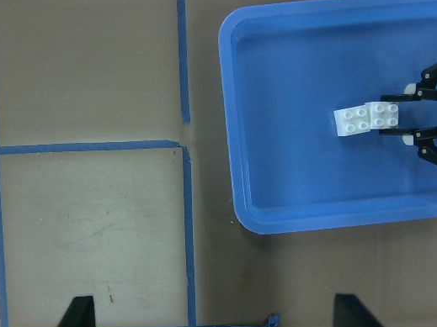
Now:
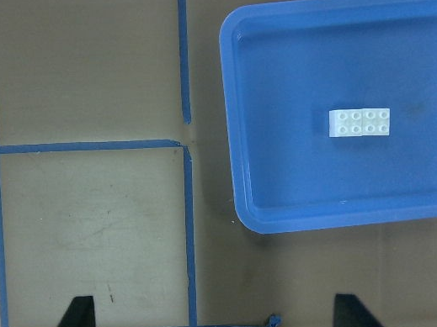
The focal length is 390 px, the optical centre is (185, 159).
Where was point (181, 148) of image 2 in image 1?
[180, 148]
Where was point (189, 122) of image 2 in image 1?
[188, 122]
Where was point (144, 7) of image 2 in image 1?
[143, 7]
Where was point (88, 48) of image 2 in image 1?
[88, 49]
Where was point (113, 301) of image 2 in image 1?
[112, 301]
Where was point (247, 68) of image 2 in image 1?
[247, 69]
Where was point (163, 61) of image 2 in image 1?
[163, 62]
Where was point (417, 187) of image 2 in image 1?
[415, 187]
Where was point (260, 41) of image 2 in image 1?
[259, 42]
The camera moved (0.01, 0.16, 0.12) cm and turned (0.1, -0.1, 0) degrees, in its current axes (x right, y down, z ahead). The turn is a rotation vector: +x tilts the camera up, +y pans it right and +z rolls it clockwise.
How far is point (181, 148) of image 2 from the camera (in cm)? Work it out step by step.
In image 1: (180, 148)
Lens distortion: small
Without the rotation = (180, 148) rotated by (-0.1, 0.1, 0) degrees = (181, 149)
Disparity in y = 149 - 148 = 1 px, too small to triangulate
Depth by eye ≈ 48.8 cm
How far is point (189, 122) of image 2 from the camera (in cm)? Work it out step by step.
In image 1: (188, 122)
Lens distortion: small
Without the rotation = (188, 122) rotated by (-0.1, 0.1, 0) degrees = (189, 123)
Disparity in y = 123 - 122 = 1 px, too small to triangulate
Depth by eye ≈ 48.6 cm
